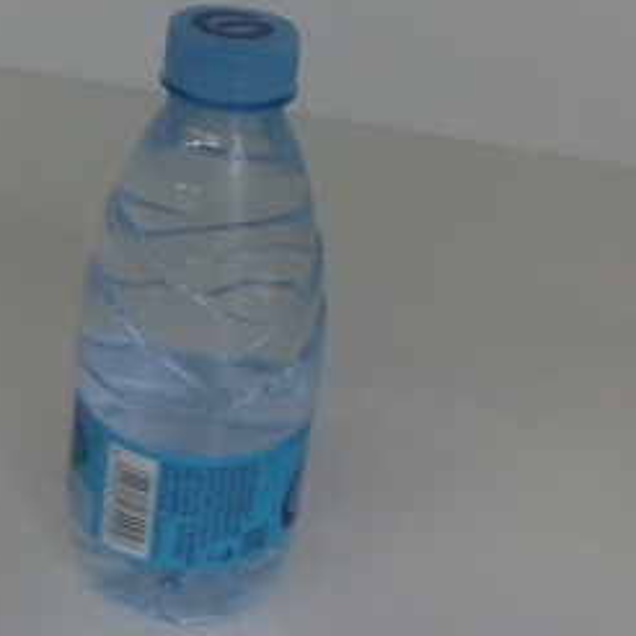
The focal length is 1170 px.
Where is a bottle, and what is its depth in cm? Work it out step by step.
Position in the image: (202, 321)
Endpoints: (85, 299), (323, 328)
Apparent span = sqrt((323 - 85)^2 + (328 - 299)^2) = 240 px
Real span: about 6.0 cm
Depth = focal length * real span / apparent span = 1170 * 6.0 / 240 = 29.2 cm
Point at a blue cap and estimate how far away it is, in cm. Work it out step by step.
Position in the image: (231, 45)
Endpoints: (167, 50), (295, 64)
Apparent span = sqrt((295 - 167)^2 + (64 - 50)^2) = 129 px
Real span: about 3.0 cm
Depth = focal length * real span / apparent span = 1170 * 3.0 / 129 = 27.2 cm
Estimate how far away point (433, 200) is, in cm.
58.5
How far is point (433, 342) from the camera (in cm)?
46.7
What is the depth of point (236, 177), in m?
0.27
